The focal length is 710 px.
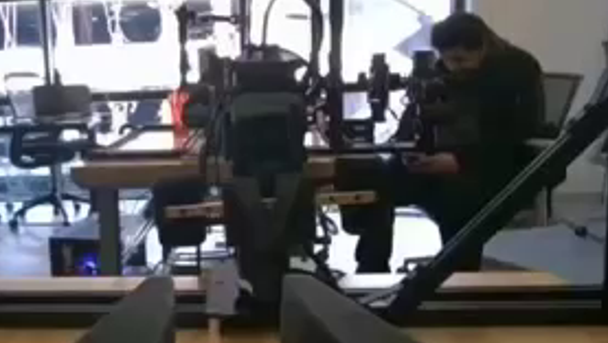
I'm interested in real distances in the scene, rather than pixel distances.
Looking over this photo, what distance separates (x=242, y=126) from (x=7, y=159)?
3.77m

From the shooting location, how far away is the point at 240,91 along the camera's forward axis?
0.64 m

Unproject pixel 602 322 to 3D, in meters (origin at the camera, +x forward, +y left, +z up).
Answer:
(0.777, -0.293, -0.152)

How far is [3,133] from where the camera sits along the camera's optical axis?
148.25 inches

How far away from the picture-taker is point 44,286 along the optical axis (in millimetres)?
834

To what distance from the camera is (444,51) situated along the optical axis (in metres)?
2.58

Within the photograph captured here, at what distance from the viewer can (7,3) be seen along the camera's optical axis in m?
4.40

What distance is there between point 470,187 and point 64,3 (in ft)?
9.94

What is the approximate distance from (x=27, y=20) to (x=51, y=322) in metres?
4.14

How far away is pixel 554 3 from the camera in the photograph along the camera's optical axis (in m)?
4.18

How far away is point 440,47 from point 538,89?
1.192 ft

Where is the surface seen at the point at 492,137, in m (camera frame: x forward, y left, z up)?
(2.555, -0.614, 0.112)

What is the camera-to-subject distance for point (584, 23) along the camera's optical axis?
415.4cm

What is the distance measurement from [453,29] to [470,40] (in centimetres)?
7.0

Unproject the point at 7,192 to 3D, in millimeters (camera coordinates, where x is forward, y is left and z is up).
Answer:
(4155, 1832, -127)

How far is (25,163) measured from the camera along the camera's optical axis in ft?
12.47

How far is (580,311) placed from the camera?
30.58 inches
